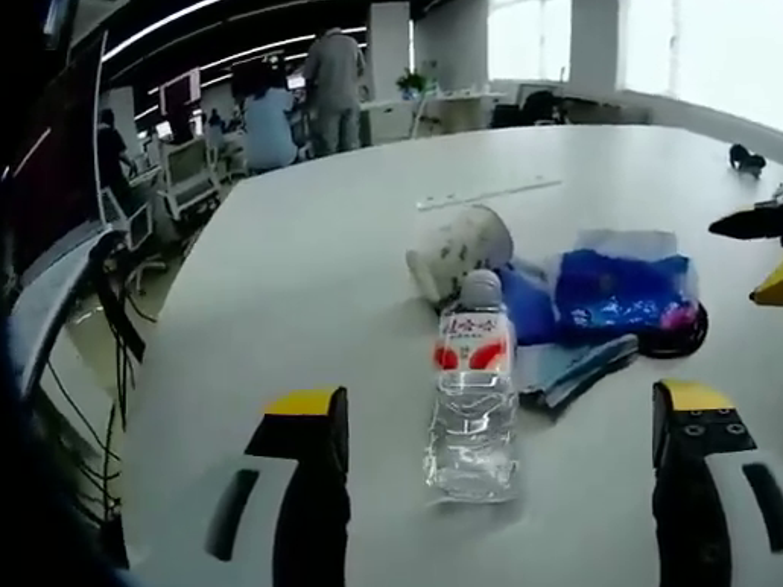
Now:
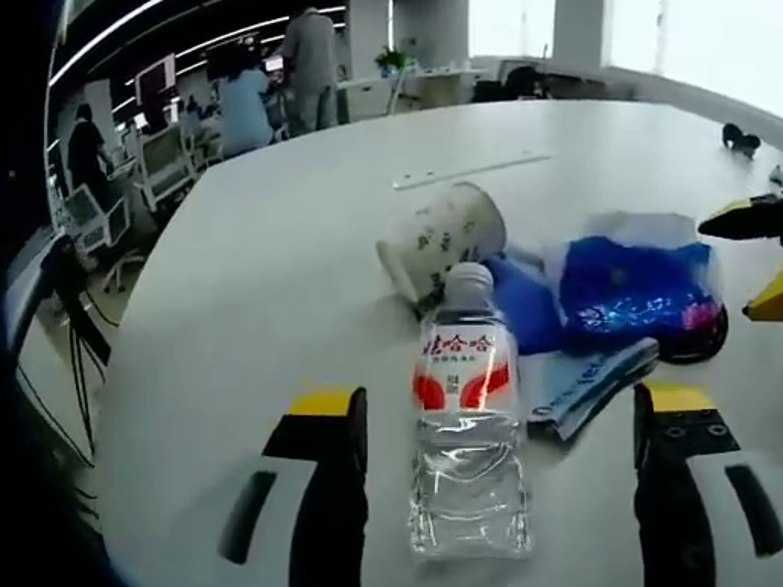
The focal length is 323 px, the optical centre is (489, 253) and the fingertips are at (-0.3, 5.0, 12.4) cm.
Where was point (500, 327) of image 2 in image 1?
[503, 315]
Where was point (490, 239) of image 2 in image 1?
[499, 252]
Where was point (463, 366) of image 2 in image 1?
[473, 341]
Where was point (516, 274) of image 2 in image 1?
[522, 283]
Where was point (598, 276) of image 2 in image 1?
[588, 282]
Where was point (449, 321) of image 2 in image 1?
[464, 310]
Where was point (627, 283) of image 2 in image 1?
[614, 289]
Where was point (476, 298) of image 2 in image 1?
[486, 296]
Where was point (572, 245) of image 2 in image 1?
[565, 256]
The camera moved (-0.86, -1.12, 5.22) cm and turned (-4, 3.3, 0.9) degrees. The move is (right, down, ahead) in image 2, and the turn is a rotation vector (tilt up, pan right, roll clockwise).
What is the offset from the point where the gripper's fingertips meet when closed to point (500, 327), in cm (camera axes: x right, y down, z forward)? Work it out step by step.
Match in image 1: (503, 315)
Lens distortion: small
With the camera's turn undone = (503, 315) rotated by (4, -3.3, -0.9) degrees = (485, 292)
Parallax in y = 292 - 327 = -35 px
Pixels from centre = 292 - 253 = 39 px
Depth = (focal length * move down - pixels from centre * move ahead) / parallax = (323 * (-1.12) - 39 * 5.22) / (-35) = (-361.76 - 203.58) / (-35) = -565.34 / (-35) = 16.2 cm
Right of the camera = (x - centre x) * depth / focal length = (500 - 489) * 16.2 / 323 = 0.6 cm
Down from the camera = (y - centre y) * depth / focal length = (327 - 253) * 16.2 / 323 = 3.7 cm
From the fingertips = (right, down, depth) - fingertips = (0.6, 3.7, 16.2) - (-0.3, 5.0, 12.4) = (0.9, -1.3, 3.8) cm
Is that point where the fingertips would close? no
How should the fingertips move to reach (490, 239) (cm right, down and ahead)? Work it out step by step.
Match in image 1: (499, 252)
Lens distortion: too large to triangulate
Depth: about 23.7 cm
Right of the camera = (x - centre x) * depth / focal length = (490 - 489) * 23.7 / 323 = 0.1 cm
Down from the camera = (y - centre y) * depth / focal length = (239 - 253) * 23.7 / 323 = -1.0 cm
From the fingertips = (right, down, depth) - fingertips = (0.1, -1.0, 23.7) - (-0.3, 5.0, 12.4) = (0.4, -6.0, 11.3) cm
Is that point where the fingertips would close? no
